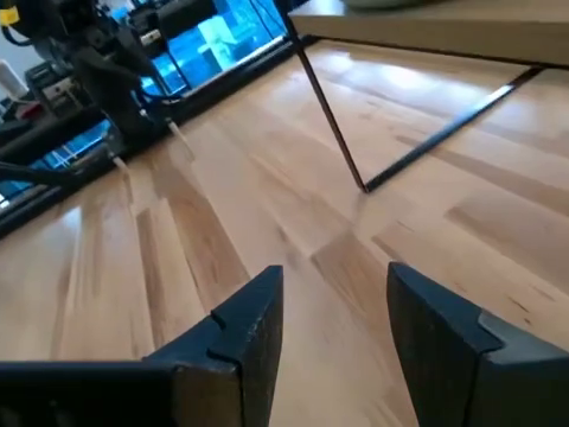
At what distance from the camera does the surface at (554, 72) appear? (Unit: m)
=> 0.324m.
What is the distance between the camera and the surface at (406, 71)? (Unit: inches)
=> 17.8in.
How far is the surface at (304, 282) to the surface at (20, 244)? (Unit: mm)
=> 512mm.
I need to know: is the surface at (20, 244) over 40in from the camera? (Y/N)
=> N.
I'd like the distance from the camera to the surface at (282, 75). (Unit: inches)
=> 25.3in.
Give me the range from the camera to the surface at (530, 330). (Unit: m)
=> 0.182m.
